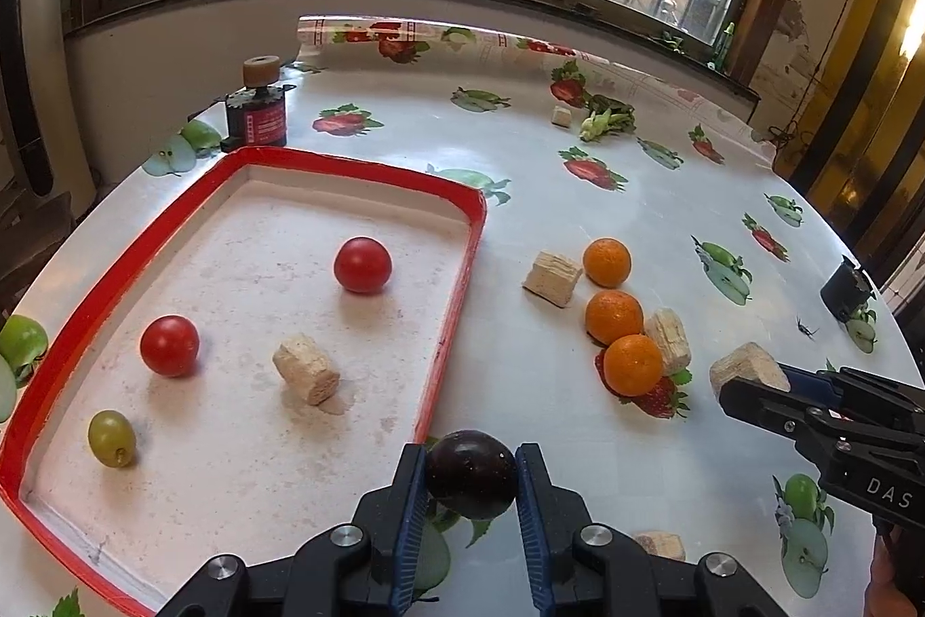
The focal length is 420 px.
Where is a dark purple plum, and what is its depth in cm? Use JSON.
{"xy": [469, 468], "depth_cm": 11.0}
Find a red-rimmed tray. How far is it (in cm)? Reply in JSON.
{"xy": [239, 468], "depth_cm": 16.4}
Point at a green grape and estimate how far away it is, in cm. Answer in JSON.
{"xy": [119, 443], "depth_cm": 13.5}
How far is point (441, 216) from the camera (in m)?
0.298
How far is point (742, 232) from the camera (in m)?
0.425
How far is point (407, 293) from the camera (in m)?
0.247
